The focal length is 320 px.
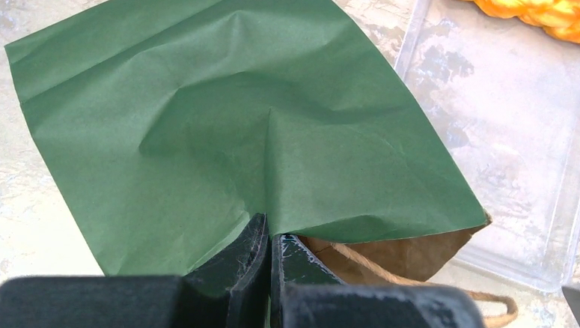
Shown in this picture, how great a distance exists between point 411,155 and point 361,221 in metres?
0.046

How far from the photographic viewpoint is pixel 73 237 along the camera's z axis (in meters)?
0.314

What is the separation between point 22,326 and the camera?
30mm

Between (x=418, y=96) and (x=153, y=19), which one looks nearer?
(x=153, y=19)

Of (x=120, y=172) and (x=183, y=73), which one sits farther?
(x=183, y=73)

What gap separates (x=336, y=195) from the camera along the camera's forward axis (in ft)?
0.444

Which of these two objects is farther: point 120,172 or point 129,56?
point 129,56

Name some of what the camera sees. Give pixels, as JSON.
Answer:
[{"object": "clear plastic tray", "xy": [506, 133]}, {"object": "green paper", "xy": [229, 118]}]

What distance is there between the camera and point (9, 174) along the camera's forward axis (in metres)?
0.315

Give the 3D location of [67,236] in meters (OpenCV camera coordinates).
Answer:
(-0.219, 0.071, 0.313)

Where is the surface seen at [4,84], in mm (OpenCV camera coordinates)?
(-290, -80, 323)

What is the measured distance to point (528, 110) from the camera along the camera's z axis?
14.53 inches

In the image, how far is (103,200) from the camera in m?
0.219

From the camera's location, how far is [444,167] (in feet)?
0.494

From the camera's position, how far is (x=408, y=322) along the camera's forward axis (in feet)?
0.102

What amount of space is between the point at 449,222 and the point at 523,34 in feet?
1.198

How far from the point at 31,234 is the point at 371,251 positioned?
335 millimetres

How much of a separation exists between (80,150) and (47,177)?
0.419 feet
